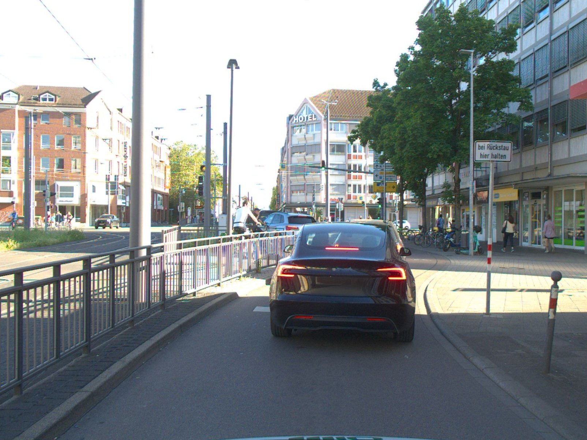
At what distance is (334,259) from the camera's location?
693 centimetres

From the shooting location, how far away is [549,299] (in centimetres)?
1113

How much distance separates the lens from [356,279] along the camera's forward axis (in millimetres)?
6827

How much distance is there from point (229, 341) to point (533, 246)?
26476 millimetres

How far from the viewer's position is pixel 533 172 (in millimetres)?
31392

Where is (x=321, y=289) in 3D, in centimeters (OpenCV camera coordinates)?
(32, 77, 687)

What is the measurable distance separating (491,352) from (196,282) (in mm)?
5257

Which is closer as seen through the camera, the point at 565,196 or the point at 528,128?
the point at 565,196

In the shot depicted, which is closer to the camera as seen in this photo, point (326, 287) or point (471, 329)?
point (326, 287)

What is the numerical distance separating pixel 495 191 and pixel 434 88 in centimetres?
788

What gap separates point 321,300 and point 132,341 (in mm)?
2171

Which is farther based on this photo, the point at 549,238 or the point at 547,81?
the point at 547,81

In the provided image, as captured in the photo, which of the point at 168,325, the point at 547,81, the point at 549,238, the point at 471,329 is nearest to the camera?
the point at 168,325

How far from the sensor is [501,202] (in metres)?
36.2

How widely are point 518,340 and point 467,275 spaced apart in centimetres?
866

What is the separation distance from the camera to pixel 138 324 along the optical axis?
7.58 metres

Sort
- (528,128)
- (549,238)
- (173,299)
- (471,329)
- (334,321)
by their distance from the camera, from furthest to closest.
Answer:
(528,128)
(549,238)
(173,299)
(471,329)
(334,321)

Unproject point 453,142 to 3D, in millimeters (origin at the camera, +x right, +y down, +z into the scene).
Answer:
(7796, -3605, 28748)

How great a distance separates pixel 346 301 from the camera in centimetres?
681

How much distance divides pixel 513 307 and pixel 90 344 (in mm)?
7105

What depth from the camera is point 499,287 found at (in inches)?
517

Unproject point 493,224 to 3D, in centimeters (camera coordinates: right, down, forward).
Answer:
(1295, 30, 3813)

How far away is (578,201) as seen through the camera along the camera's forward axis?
29120 millimetres
